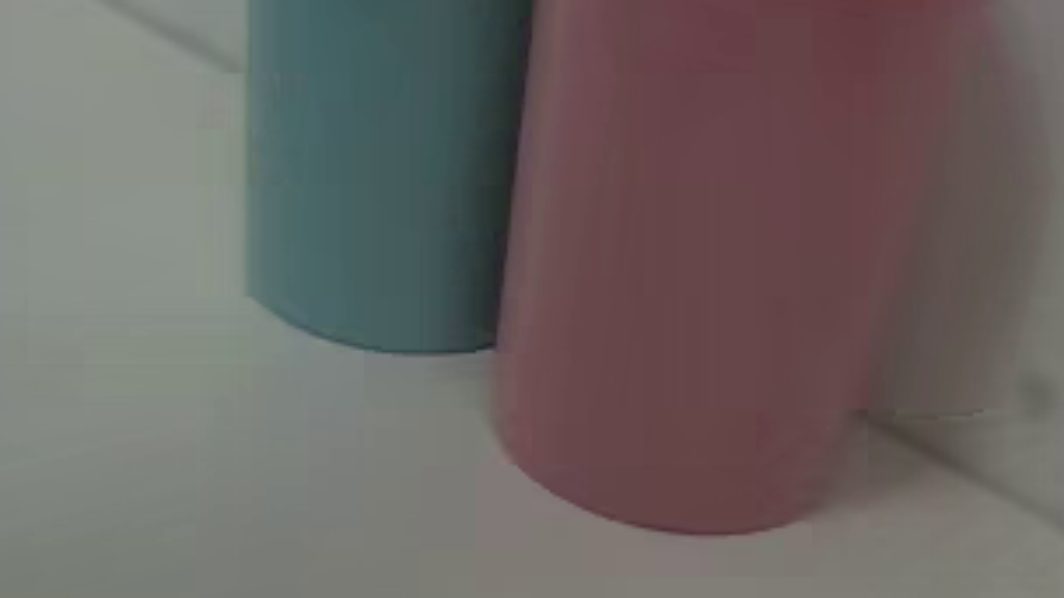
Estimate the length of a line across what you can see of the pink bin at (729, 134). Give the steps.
True size ~ 14.5 cm
Opposite edges: (519, 159), (911, 230)
Apparent size = sqrt((911 - 519)**2 + (230 - 159)**2) = 398 px
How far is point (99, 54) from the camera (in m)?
0.87
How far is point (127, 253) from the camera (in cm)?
65.2
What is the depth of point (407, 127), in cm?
55.3
